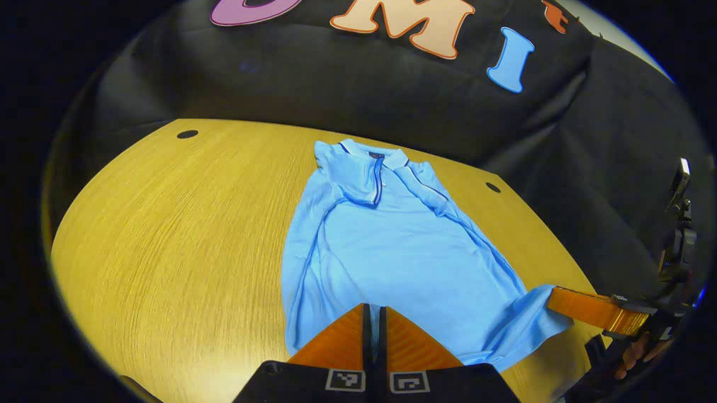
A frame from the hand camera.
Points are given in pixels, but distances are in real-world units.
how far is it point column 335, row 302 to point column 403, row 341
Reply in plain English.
The Euclidean distance from point column 335, row 302 to point column 403, row 341 measures 105mm.
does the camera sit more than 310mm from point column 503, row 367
no
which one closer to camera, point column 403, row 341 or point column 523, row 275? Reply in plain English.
Looking at point column 403, row 341 and point column 523, row 275, the camera sits closer to point column 403, row 341.
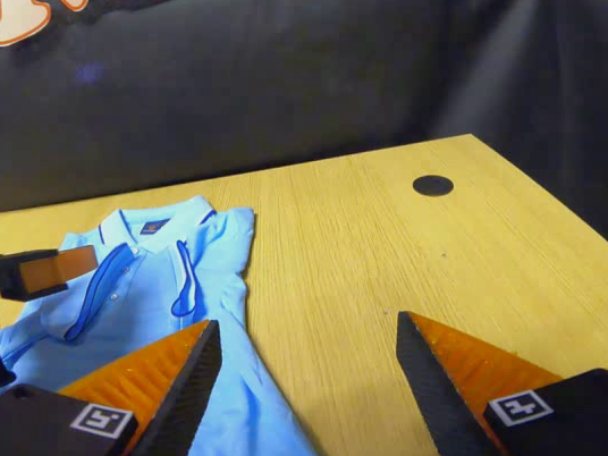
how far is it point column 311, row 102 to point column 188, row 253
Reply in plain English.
The Euclidean distance from point column 311, row 102 to point column 188, row 253 measures 306mm.
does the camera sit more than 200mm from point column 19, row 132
yes
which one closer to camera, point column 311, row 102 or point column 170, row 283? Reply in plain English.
Looking at point column 311, row 102 and point column 170, row 283, the camera sits closer to point column 170, row 283.
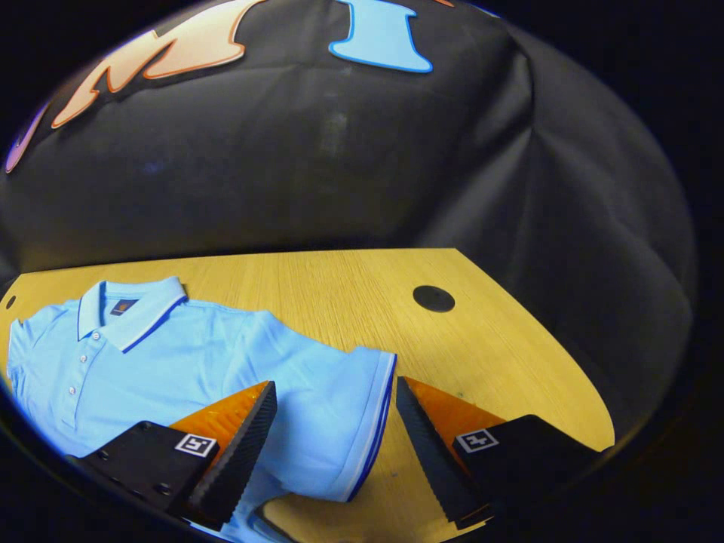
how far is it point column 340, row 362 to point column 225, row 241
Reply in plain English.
The Euclidean distance from point column 340, row 362 to point column 225, row 241 measures 260mm.
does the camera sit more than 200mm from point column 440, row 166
yes
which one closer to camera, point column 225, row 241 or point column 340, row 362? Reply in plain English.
Looking at point column 225, row 241 and point column 340, row 362, the camera sits closer to point column 340, row 362.
